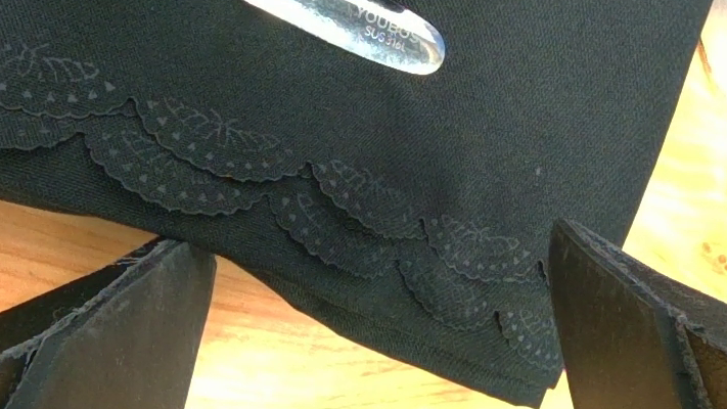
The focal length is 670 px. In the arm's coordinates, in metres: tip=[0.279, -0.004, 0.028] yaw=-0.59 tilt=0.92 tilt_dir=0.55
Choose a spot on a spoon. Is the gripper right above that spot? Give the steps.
Spoon: pixel (319, 3)
Spot straight below the gripper: (364, 238)
Offset right in the image ~ -0.009 m
Offset up in the image ~ 0.054 m
Image right, in the arm's axes = (cos(yaw), sin(yaw)) = (cos(-0.59), sin(-0.59)) = (0.831, -0.556)
Image up, in the arm's axes = (-sin(yaw), cos(yaw)) = (0.556, 0.831)
Move = offset right * image right + offset up * image up = -0.009 * (0.831, -0.556) + 0.054 * (0.556, 0.831) = (0.023, 0.050) m
Goal = tip + move = (0.279, -0.004) + (0.023, 0.050) = (0.302, 0.046) m
Distance to move = sqrt(0.023**2 + 0.050**2) = 0.055 m
Lined up (within 0.02 m)? 0.055 >= 0.02, so no
